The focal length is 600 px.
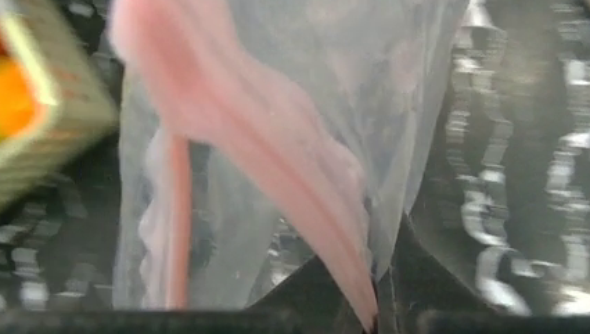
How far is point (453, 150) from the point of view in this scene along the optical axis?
35.8 centimetres

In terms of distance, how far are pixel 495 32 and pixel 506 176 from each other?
88 millimetres

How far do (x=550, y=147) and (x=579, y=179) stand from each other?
0.083ft

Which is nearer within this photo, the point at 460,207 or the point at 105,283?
the point at 460,207

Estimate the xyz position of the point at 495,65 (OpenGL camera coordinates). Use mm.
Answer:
(122, 61, -349)

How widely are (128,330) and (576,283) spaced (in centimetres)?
35.6

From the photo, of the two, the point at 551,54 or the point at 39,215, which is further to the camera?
the point at 39,215

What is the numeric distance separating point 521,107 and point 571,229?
7.8cm

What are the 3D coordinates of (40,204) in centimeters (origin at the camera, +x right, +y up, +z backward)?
(-16.9, -2.4, -43.5)

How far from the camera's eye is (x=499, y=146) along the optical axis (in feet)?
1.148

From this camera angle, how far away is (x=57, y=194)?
431 millimetres

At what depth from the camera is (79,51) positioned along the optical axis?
419mm

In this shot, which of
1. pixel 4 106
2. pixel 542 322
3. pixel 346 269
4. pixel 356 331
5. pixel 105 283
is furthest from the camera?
pixel 105 283

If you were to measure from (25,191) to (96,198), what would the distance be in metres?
0.052

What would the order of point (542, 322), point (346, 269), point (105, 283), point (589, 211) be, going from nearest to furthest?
point (542, 322)
point (346, 269)
point (589, 211)
point (105, 283)

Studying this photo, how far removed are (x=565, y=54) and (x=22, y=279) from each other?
0.385 metres

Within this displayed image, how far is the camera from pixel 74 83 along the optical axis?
37.7cm

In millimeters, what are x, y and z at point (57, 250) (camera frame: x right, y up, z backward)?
(-157, -55, -432)

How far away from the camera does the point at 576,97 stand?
0.336 meters

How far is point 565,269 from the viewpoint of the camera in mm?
341

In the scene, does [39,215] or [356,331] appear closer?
[356,331]

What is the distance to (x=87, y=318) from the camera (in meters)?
0.037

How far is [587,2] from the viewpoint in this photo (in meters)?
0.332
